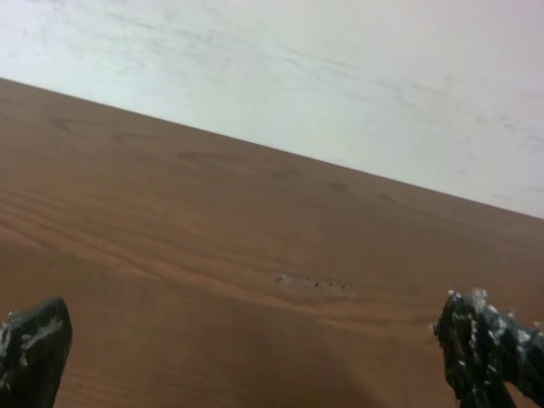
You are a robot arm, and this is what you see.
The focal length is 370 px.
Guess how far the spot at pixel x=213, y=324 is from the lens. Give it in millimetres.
290 millimetres
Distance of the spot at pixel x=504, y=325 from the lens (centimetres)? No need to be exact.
8 centimetres
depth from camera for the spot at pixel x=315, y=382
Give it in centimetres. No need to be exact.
27 centimetres
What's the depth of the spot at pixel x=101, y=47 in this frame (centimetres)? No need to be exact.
55 centimetres
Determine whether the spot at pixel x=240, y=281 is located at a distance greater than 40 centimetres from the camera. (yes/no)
No
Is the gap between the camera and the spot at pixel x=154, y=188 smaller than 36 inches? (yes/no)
Yes
